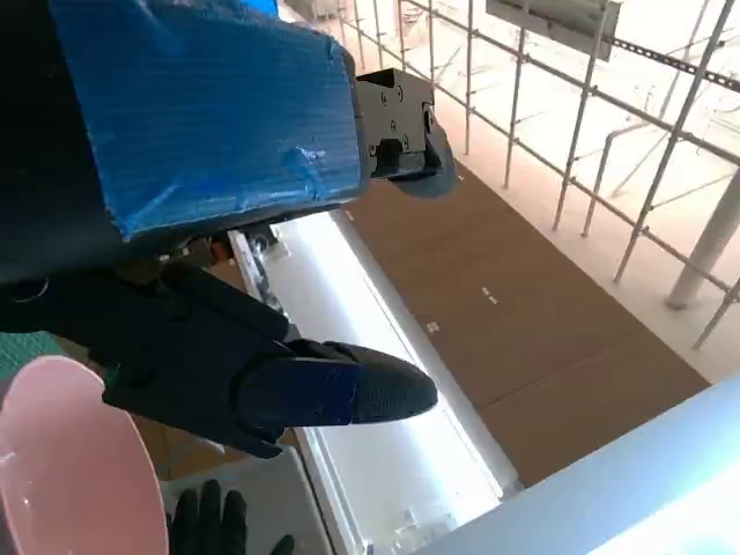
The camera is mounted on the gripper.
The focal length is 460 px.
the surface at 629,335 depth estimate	2.0 metres
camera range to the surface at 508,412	1.9 metres
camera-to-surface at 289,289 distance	2.7 metres
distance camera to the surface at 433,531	1.8 metres
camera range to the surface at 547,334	2.0 metres
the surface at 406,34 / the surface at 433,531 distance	3.8 metres
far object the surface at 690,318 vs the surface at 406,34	The surface at 406,34
